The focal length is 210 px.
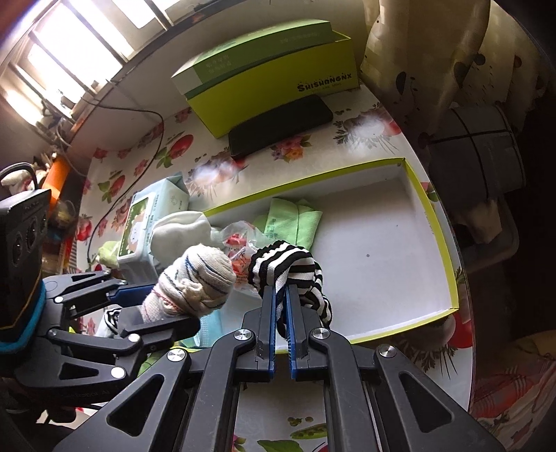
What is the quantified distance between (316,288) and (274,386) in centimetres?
13.2

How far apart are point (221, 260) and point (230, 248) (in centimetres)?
7.2

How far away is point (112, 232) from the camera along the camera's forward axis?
1.246 ft

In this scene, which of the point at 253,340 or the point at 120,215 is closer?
the point at 253,340

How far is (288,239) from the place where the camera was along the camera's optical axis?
211 mm

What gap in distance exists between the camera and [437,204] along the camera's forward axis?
174 millimetres

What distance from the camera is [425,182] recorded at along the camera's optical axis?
0.187 metres

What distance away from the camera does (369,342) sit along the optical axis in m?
0.163

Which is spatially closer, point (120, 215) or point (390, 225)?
point (390, 225)

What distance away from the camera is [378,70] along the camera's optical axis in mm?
242

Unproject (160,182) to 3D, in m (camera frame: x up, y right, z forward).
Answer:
(0.075, -0.165, 0.260)

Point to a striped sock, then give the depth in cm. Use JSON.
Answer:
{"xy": [111, 318], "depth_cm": 21.9}

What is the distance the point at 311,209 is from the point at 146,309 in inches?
6.97

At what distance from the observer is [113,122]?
0.403 metres

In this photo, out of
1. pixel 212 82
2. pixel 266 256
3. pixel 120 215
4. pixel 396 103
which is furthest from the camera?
pixel 120 215

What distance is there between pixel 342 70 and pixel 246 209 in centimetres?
27.3

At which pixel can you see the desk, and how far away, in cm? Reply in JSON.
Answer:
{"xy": [195, 156], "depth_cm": 35.0}

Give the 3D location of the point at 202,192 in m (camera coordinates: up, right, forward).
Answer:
(0.066, -0.113, 0.304)

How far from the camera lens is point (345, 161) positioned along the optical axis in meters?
0.239
